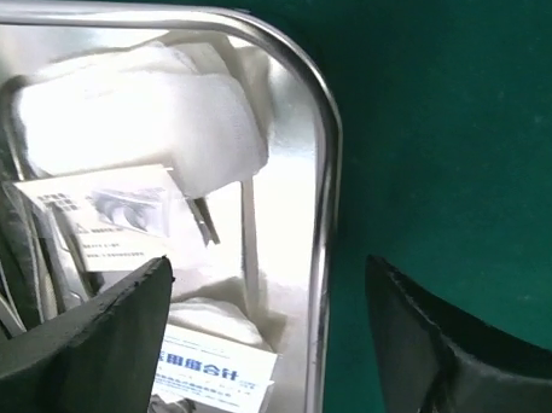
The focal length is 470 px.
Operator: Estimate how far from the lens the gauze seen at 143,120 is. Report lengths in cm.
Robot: I'd say 15.3 cm.
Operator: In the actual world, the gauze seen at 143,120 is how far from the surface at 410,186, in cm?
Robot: I'd say 9.1 cm.
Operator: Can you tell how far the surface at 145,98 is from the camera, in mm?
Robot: Estimated at 149 mm.
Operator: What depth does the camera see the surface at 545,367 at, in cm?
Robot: Approximately 6.4 cm.
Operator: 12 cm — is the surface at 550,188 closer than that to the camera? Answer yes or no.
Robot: No
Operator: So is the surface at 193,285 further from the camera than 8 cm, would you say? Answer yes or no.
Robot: Yes
